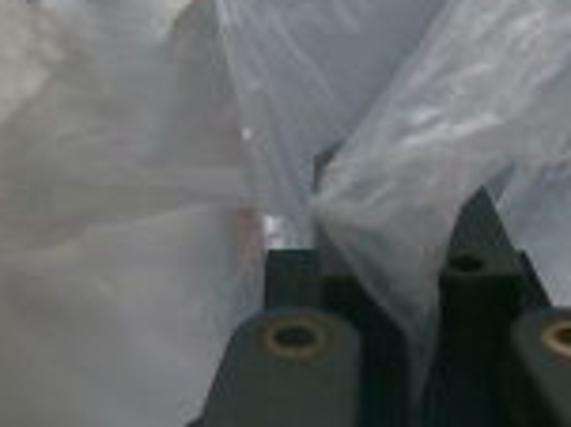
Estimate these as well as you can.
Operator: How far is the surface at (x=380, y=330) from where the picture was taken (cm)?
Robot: 8.6 cm
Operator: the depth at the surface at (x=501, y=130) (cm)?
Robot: 8.6 cm
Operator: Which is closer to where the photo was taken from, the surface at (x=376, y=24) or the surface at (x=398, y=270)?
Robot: the surface at (x=398, y=270)
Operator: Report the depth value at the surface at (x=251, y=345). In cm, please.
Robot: 7.1 cm
